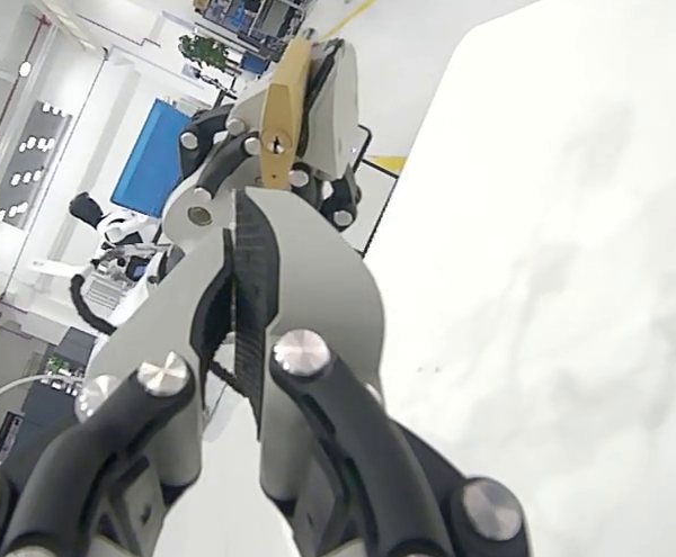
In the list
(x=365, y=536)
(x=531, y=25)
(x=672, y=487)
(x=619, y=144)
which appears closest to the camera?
(x=365, y=536)

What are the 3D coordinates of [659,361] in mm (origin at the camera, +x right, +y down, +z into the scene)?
(167, 41, 329)

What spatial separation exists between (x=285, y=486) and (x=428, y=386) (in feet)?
1.340

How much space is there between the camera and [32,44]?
6.782 meters

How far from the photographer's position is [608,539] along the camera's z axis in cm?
31.7

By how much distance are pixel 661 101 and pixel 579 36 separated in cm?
13.3

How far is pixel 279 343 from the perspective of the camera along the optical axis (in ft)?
0.337

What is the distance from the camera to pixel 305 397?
9.7 cm

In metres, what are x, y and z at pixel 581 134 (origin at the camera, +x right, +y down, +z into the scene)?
(0.182, -0.111, 0.444)

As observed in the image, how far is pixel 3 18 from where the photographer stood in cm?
616.0

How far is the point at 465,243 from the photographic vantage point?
1.752ft

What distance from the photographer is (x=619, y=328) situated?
1.182 feet

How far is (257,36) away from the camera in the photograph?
21.317 ft

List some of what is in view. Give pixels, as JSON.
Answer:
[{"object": "small dark keyhole", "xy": [278, 146]}]

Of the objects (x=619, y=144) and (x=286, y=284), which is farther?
(x=619, y=144)

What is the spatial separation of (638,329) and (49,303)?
8.078 metres

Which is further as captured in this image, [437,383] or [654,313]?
[437,383]

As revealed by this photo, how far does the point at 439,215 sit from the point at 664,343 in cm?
28.7
